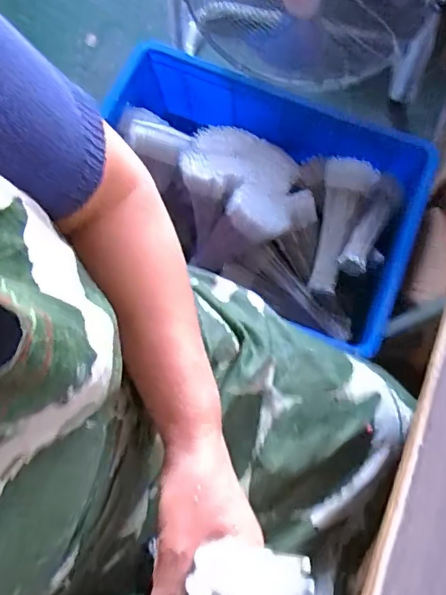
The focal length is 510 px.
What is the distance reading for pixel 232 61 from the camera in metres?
1.140

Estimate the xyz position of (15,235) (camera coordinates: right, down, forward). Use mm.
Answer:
(-93, -29, 242)

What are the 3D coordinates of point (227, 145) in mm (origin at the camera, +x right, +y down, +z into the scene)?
(8, -269, 881)

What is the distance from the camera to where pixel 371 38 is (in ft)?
3.300

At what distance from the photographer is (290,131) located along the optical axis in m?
1.003

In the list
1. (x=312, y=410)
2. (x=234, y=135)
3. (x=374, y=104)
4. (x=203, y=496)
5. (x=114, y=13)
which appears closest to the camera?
(x=203, y=496)

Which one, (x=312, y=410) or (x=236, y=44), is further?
(x=236, y=44)

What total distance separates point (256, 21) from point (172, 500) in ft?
3.559

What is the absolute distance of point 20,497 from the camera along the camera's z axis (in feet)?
0.889

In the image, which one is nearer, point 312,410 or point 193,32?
point 312,410

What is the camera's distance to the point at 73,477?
30.3cm

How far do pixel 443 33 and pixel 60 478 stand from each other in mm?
1025

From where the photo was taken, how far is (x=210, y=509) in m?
0.336

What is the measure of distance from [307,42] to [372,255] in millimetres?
538

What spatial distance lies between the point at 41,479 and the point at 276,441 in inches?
9.57

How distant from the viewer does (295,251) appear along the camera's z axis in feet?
2.976

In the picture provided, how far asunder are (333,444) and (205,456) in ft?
0.569

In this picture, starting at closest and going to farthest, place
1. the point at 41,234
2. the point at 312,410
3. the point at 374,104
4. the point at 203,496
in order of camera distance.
the point at 41,234 → the point at 203,496 → the point at 312,410 → the point at 374,104

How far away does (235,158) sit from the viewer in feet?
2.826

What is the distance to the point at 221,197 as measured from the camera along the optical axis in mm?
854

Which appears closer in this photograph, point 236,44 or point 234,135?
point 234,135

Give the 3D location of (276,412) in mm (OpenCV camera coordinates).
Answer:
(51, 104, 484)

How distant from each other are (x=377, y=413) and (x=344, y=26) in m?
0.857
